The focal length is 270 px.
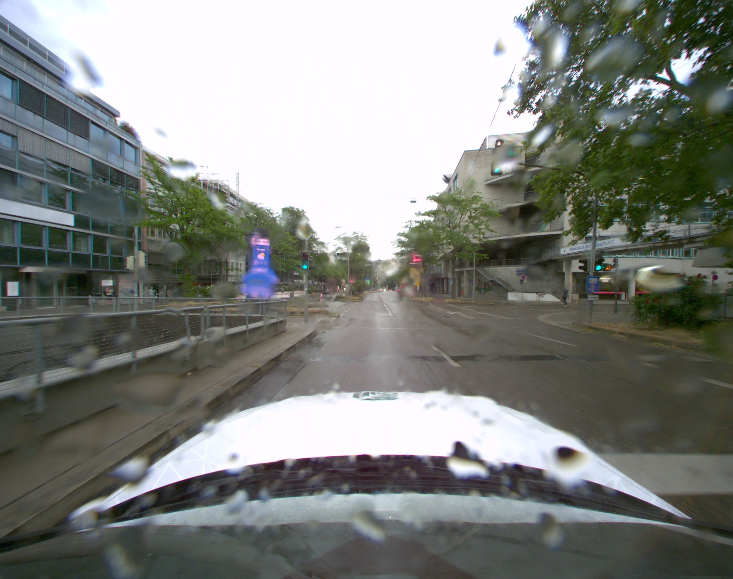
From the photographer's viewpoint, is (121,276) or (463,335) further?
(121,276)

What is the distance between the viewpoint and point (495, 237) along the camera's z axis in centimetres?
3937

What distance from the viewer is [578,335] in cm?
948

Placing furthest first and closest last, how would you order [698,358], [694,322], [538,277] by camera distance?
[538,277], [694,322], [698,358]

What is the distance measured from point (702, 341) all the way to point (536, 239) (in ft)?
122

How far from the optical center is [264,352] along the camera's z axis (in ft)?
20.8

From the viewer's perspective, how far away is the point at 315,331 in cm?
998

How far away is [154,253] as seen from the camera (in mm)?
29561

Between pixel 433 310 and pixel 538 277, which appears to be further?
pixel 538 277

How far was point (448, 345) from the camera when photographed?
7731 mm

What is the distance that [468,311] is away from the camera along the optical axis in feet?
69.5

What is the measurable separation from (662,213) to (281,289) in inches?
2040

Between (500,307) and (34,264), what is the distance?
35665 mm

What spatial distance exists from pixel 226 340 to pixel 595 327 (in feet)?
40.1

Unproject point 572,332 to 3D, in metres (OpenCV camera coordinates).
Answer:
(7.29, 1.61, 9.97)

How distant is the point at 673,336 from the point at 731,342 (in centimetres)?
152

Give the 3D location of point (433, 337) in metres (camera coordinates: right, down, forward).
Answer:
(2.06, 1.63, 9.12)

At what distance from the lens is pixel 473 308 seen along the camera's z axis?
25.0m

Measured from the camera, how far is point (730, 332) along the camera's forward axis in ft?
21.2

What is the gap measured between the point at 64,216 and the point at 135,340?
2688 centimetres

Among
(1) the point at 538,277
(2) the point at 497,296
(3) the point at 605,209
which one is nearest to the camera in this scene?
(3) the point at 605,209

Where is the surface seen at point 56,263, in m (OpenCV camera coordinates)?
(-23.27, -1.81, 20.24)
